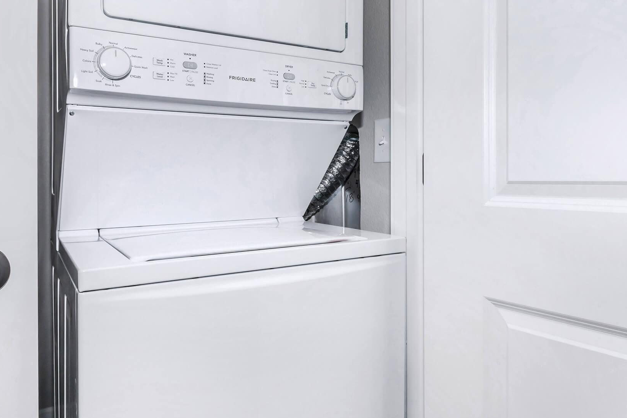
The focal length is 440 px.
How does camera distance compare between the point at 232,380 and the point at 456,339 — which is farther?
the point at 456,339

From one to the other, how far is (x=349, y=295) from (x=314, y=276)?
124 millimetres

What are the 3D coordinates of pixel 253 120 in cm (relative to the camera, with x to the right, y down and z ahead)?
(-16, -23, 114)

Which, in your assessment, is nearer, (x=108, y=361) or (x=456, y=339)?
(x=108, y=361)

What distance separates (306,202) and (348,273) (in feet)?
1.34

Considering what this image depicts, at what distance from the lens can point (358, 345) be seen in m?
1.11

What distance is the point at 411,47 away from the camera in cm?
123

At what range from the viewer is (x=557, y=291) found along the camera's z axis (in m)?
0.98

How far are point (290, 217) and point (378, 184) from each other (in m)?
0.29

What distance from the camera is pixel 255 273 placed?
0.93 metres

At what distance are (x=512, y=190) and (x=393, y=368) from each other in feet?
1.78

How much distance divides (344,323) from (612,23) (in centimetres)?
80

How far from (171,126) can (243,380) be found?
61cm

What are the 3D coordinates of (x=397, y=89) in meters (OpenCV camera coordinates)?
(0.23, -0.34, 1.28)

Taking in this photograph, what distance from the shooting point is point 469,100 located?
111 cm

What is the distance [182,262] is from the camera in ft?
2.75

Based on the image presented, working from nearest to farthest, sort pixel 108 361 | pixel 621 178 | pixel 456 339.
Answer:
1. pixel 108 361
2. pixel 621 178
3. pixel 456 339

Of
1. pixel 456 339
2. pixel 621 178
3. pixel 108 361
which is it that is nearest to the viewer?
pixel 108 361

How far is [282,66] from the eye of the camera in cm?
112

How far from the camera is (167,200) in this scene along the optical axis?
3.73ft

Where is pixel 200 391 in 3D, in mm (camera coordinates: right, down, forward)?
(-229, 366, 861)

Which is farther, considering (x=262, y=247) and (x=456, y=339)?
(x=456, y=339)

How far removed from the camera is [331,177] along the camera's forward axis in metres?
1.45
